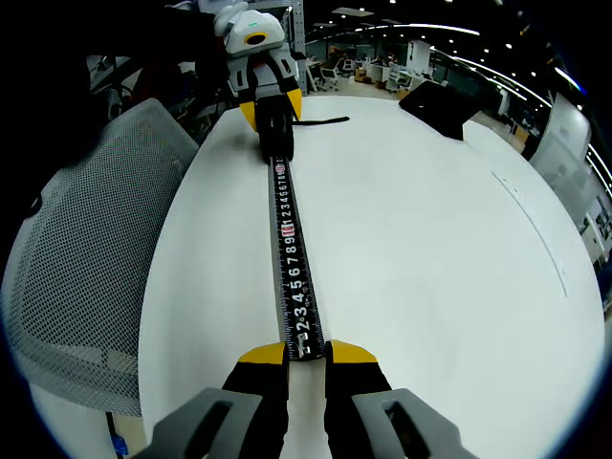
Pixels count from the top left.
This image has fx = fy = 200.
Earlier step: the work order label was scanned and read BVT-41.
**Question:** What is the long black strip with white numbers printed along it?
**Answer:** A tape measure

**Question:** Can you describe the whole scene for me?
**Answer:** A gripper with yellow-tipped fingers is over a white table, with a numbered strip stretching away toward a white and yellow device at the far side. A grey mesh chair sits to the left. Behind the table is an office with desks, chairs and bright ceiling lights.

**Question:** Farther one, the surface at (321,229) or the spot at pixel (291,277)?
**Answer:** surface at (321,229)

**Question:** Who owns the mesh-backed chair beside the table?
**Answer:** The photo can't show that.

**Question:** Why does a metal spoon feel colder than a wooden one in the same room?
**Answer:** Metal conducts heat away from your hand faster than wood does.

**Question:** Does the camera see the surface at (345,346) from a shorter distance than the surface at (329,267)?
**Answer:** yes

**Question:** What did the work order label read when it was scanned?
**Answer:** BVT-41

